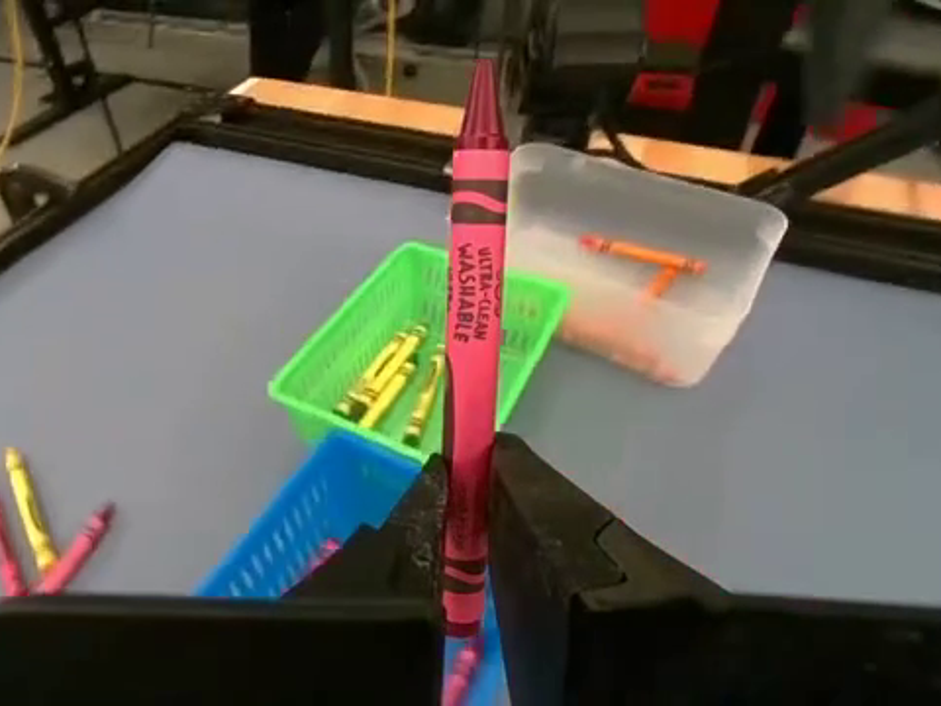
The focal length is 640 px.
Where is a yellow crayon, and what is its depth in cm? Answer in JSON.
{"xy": [18, 477], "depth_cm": 34.3}
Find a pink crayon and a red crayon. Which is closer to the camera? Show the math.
Pink crayon: at (481, 153), depth ≈ 9.0 cm
Red crayon: at (81, 550), depth ≈ 31.2 cm
Compare the depths: 9.0 < 31.2
Closer: pink crayon
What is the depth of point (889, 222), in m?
0.482
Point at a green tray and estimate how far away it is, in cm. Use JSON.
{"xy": [395, 302], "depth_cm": 40.6}
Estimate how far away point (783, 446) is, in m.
0.356
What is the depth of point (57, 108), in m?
2.622
